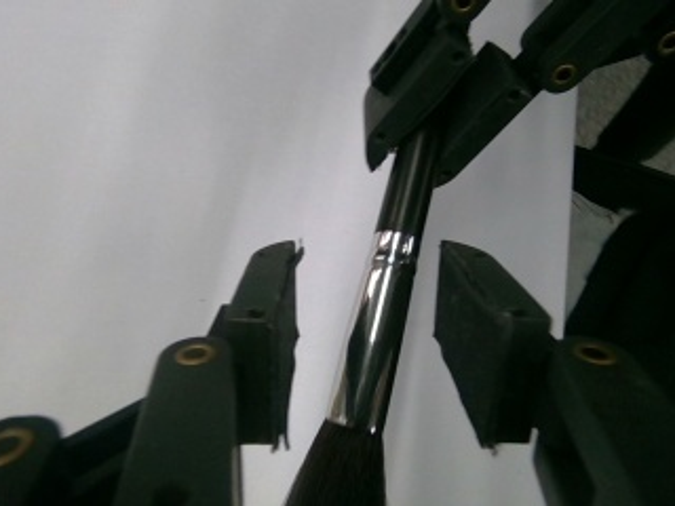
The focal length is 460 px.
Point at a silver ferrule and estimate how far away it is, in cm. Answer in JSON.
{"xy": [361, 388], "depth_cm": 9.4}
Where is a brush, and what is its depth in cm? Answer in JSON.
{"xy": [325, 477], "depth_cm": 7.8}
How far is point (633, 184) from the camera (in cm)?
46.3
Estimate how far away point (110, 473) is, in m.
0.062
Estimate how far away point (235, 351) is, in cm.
7.7
